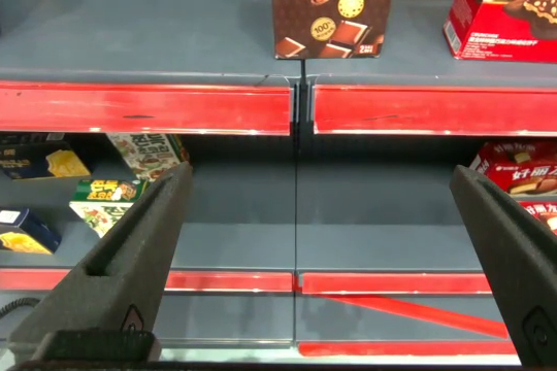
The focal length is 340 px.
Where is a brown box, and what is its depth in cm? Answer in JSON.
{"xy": [325, 29], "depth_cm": 27.1}
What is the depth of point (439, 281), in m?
0.631
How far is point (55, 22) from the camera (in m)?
0.316
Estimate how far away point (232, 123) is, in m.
0.289
